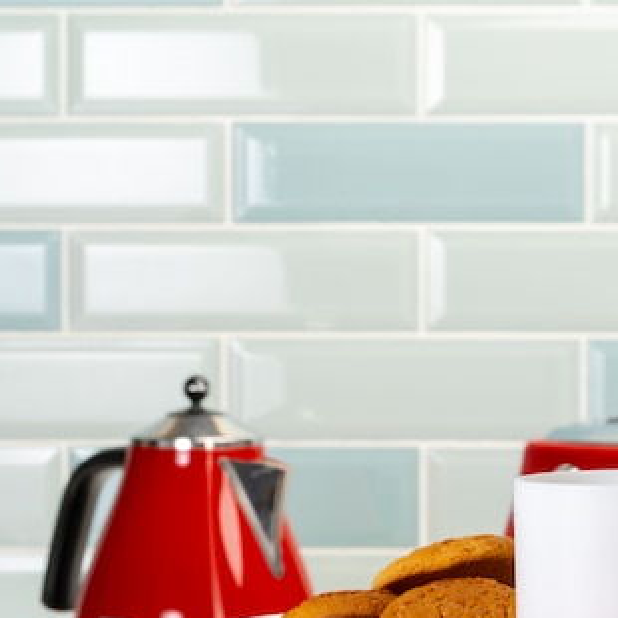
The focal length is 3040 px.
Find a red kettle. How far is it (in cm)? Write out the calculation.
Location: (178, 531)
Opposite edges: (42, 591), (286, 481)
Size in the image = √((286 − 42)² + (591 − 481)²) = 268 px
Physical size ≈ 16.5 cm
Depth = focal length × physical size ÷ size in the image = 3040 × 16.5 ÷ 268 = 187.2 cm
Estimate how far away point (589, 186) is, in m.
2.248
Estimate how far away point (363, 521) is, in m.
2.268
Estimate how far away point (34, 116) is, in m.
2.263
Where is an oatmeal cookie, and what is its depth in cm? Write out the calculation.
Location: (451, 563)
Opposite edges: (373, 579), (513, 551)
Size in the image = √((513 − 373)² + (579 − 551)²) = 143 px
Physical size ≈ 6.3 cm
Depth = focal length × physical size ÷ size in the image = 3040 × 6.3 ÷ 143 = 133.9 cm
